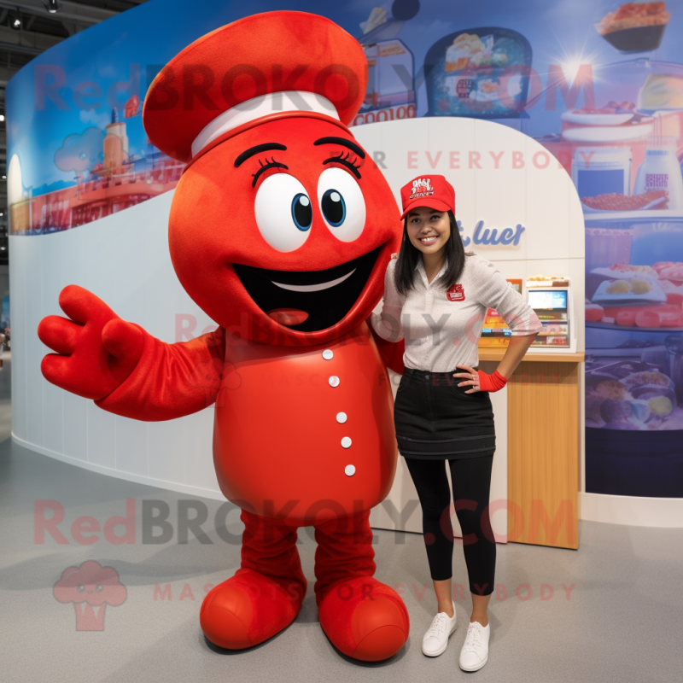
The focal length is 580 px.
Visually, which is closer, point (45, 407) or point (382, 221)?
point (382, 221)

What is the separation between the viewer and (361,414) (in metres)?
1.88

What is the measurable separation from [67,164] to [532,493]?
3.89 m

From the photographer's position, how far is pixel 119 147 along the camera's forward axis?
3.91 metres

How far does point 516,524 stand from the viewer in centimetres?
289

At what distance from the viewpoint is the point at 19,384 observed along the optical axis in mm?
4941

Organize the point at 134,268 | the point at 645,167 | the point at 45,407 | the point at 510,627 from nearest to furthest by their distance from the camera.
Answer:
the point at 510,627 < the point at 645,167 < the point at 134,268 < the point at 45,407

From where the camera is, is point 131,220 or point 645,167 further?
point 131,220

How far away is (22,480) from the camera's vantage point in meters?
3.98

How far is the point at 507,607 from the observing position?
2262mm

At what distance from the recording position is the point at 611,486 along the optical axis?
3.25 metres

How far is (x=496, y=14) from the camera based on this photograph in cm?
320

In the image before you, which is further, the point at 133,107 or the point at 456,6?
the point at 133,107

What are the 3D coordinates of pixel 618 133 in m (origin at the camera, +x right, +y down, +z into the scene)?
(1.49, -1.12, 3.12)

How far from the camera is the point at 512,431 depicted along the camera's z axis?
2.90 metres

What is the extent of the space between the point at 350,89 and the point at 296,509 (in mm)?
1438

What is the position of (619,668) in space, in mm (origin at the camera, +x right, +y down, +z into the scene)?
(891, 1050, 1862)

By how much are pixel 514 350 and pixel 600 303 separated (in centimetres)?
156

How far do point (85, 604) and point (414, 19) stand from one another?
11.1 feet

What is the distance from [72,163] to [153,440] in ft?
7.05

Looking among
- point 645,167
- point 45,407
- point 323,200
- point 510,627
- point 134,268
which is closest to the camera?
point 323,200

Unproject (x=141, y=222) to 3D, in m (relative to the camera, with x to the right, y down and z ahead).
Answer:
(-1.28, -0.76, 3.72)

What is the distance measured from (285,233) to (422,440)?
78 centimetres
